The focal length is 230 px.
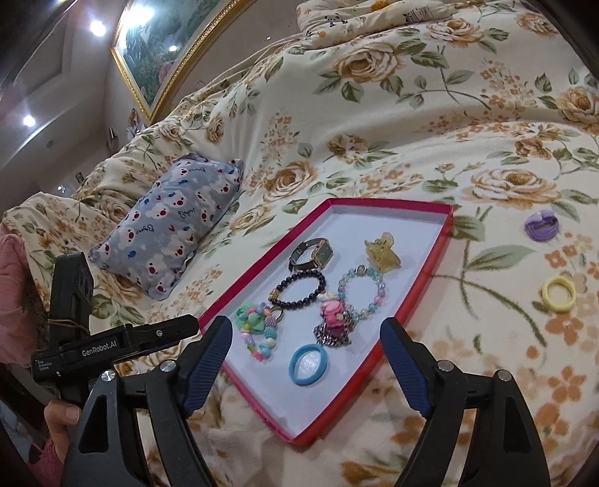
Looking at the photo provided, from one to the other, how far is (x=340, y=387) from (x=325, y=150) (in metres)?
0.548

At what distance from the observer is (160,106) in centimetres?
108.3

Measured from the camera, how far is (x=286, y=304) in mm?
259

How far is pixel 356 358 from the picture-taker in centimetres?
17.6

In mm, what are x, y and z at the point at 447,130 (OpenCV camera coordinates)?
(323, -285, 388)

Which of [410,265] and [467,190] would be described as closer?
[410,265]

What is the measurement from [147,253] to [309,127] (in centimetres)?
56.2

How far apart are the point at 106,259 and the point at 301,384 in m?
0.694

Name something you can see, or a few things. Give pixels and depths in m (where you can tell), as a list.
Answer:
- red box (411, 299): 0.177 m
- purple clip (542, 224)
- watch (312, 255): 0.285 m
- yellow ring (559, 294)

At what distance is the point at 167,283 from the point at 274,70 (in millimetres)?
685

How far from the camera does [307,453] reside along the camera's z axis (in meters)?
0.118

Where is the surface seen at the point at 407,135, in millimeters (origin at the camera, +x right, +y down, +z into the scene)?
(240, -282, 444)

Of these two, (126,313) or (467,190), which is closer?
(467,190)

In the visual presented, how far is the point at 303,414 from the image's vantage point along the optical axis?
6.04 inches

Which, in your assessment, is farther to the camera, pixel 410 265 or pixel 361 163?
pixel 361 163

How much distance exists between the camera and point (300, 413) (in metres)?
0.155

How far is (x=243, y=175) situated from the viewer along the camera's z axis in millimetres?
767

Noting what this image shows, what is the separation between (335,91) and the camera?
1.541 ft
